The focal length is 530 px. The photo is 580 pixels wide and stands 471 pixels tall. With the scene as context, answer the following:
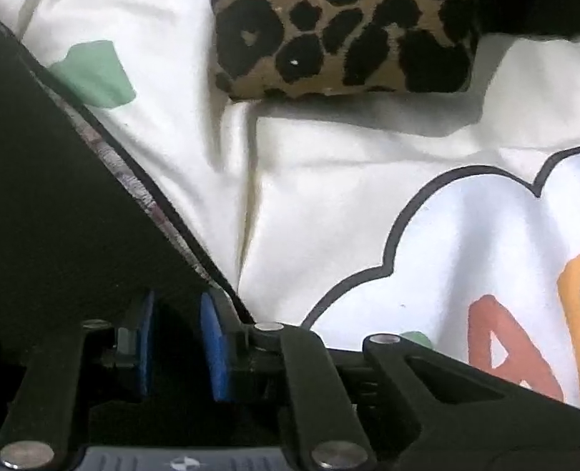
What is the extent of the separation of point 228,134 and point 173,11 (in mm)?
76

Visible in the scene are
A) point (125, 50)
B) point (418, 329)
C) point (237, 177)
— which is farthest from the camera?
point (125, 50)

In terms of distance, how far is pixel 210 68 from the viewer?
0.19 m

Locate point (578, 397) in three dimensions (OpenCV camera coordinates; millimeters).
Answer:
(89, 50, 139)

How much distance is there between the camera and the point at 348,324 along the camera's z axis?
0.16 m

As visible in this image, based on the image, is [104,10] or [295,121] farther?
[104,10]

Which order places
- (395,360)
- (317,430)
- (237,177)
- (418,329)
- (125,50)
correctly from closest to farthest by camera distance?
(317,430) < (395,360) < (418,329) < (237,177) < (125,50)

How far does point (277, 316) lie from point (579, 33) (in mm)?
170

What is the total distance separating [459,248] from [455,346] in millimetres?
30

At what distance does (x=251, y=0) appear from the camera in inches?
7.18

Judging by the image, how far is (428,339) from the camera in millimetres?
150

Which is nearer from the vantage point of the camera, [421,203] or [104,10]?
[421,203]

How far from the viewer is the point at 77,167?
0.17 meters

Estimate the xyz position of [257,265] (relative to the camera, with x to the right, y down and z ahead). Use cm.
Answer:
(-1.0, 0.9, 16.7)

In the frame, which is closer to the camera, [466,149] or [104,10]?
[466,149]

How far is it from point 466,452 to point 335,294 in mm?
102

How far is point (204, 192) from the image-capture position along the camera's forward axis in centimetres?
17.3

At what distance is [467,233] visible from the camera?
161 millimetres

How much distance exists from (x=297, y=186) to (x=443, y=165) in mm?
49

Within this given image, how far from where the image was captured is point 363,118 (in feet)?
0.62

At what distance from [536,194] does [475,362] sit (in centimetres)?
5.9

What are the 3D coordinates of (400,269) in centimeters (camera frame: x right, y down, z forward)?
(3.4, 1.1, 16.2)

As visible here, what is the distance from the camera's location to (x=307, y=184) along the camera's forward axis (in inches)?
6.92
